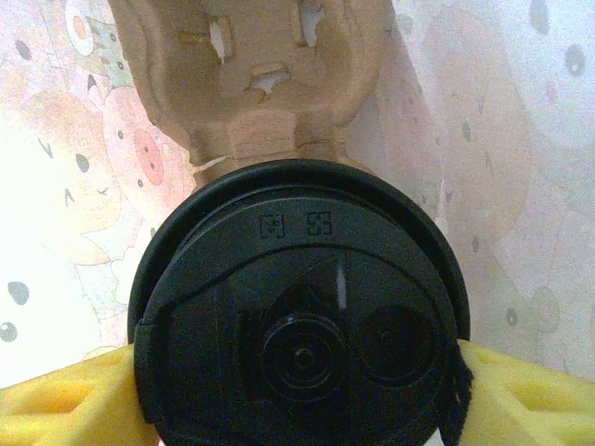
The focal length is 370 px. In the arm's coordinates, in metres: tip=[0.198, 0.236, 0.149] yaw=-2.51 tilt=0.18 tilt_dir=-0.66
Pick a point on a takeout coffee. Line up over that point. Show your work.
Takeout coffee: pixel (297, 316)
Going straight down, the gripper lands at: (299, 361)
Offset right in the picture ≈ 0.001 m
Offset up in the picture ≈ 0.019 m
Picture right, in the arm's axes = (cos(yaw), sin(yaw)) = (cos(-2.51), sin(-2.51)) = (-0.807, -0.590)
Picture up, in the arm's axes = (-sin(yaw), cos(yaw)) = (0.590, -0.807)
Move = offset right × picture right + offset up × picture up = 0.001 × (-0.807, -0.590) + 0.019 × (0.590, -0.807) = (0.010, -0.016) m
New position = tip + move = (0.198, 0.236) + (0.010, -0.016) = (0.208, 0.220) m
Distance to move = √(0.010² + (-0.016)²) = 0.019 m
Lined up before moving (within 0.02 m)? 0.019 < 0.02, so yes
